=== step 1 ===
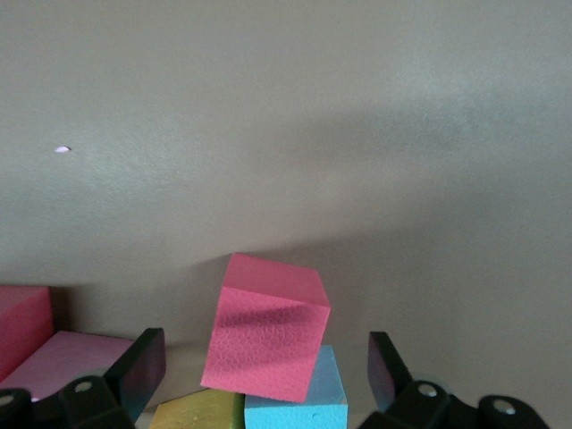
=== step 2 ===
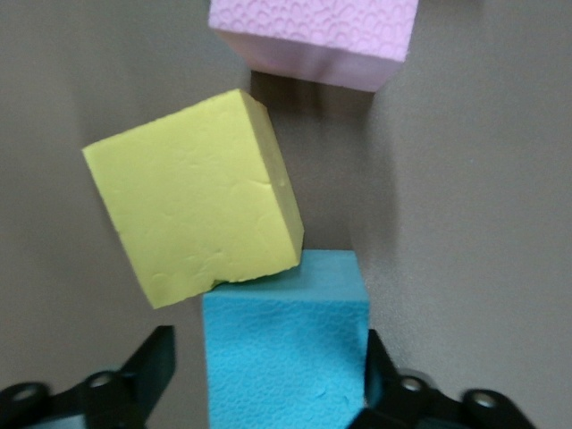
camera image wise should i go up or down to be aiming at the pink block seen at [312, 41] up
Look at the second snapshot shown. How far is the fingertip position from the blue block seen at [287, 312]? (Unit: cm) 5.2
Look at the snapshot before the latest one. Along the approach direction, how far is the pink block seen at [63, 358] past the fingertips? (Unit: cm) 5.3
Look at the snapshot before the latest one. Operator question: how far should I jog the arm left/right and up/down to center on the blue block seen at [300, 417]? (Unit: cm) right: 1.7, down: 5.4
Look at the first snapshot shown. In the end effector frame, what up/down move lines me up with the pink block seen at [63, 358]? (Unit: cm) down: 3.2
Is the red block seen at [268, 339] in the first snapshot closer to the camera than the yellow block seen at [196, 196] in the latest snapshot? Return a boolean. False
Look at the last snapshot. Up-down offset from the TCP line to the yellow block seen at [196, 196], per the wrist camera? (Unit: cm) up: 7.3
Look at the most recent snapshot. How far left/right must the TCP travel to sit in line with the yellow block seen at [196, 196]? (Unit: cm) left: 2.1
